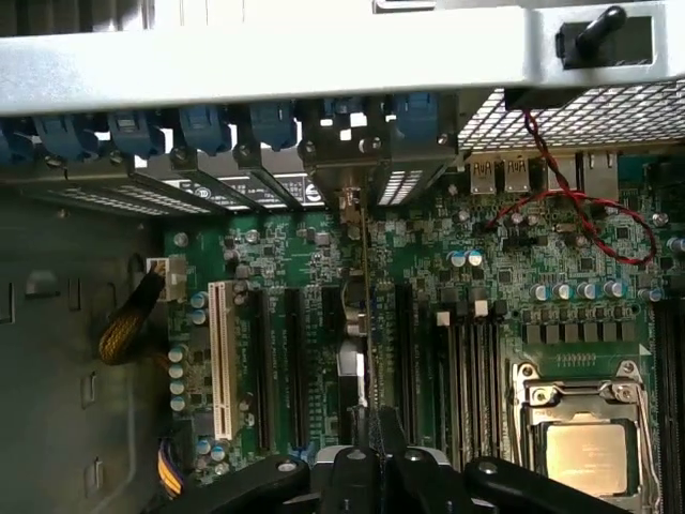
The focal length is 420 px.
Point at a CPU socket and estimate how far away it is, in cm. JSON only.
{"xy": [583, 438], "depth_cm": 22.8}
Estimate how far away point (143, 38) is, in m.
0.089
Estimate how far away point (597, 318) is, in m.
0.234
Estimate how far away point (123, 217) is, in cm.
21.5
